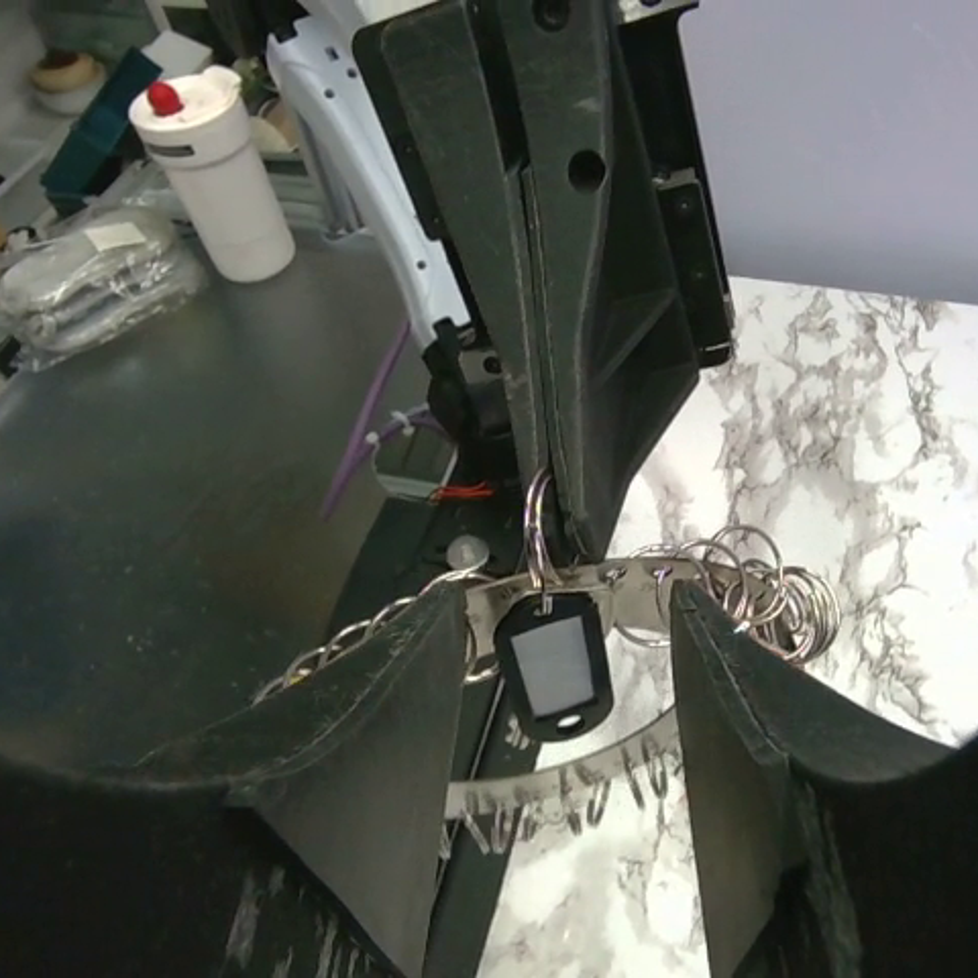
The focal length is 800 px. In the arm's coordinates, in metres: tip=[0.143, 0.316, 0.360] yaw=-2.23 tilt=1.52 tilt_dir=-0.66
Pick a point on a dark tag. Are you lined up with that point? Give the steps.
Dark tag: pixel (549, 646)
Where the gripper would land, going straight down: (568, 629)
Error right in the image ≈ -0.004 m
Error up in the image ≈ -0.002 m
Image right, in the arm's axes = (cos(yaw), sin(yaw)) = (cos(-2.23), sin(-2.23)) = (-0.612, -0.790)
Image up, in the arm's axes = (-sin(yaw), cos(yaw)) = (0.790, -0.612)
Move = error right × image right + error up × image up = -0.004 × (-0.612, -0.790) + (-0.002) × (0.790, -0.612) = (0.001, 0.004) m
Target = tip + move = (0.143, 0.316) + (0.001, 0.004) = (0.144, 0.320) m
Distance to move = √(0.001² + 0.004²) = 0.004 m
Lined up (within 0.02 m)? 0.004 < 0.02, so yes
